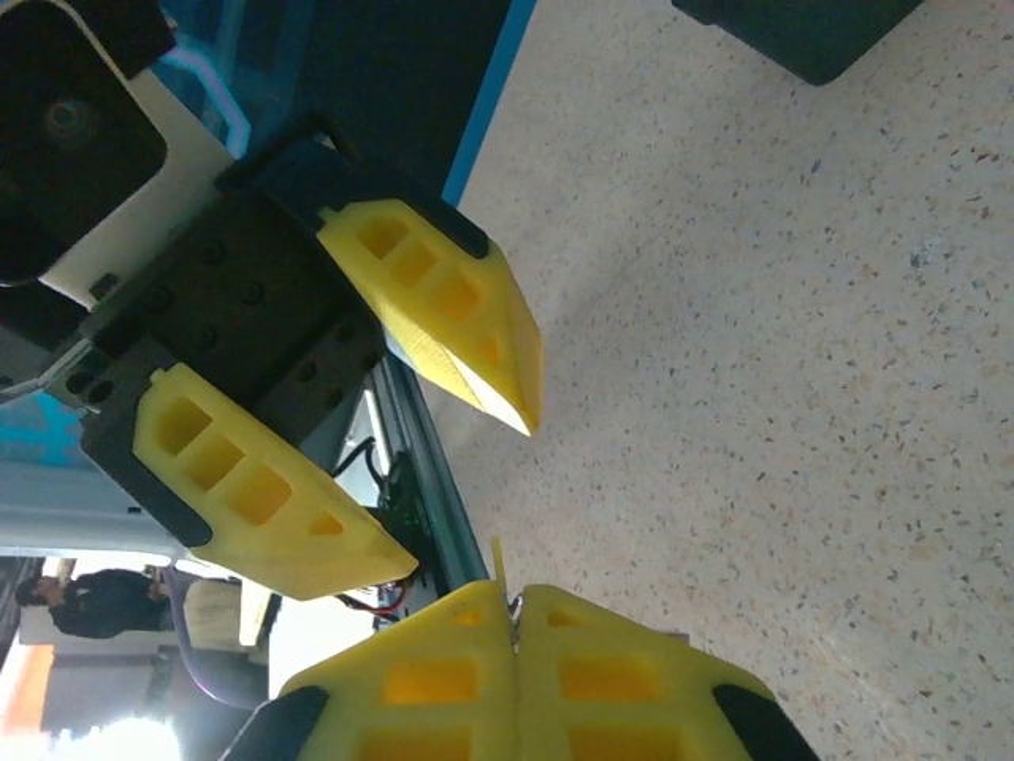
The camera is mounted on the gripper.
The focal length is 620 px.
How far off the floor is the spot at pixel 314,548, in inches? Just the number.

6.8

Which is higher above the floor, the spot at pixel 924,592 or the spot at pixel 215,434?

spot at pixel 215,434

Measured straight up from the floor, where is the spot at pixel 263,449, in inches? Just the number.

7.3

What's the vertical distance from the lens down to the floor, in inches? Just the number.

7.9

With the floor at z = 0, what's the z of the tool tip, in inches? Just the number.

5.9

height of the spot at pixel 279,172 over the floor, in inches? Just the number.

7.5

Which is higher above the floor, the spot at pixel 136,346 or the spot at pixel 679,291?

spot at pixel 136,346

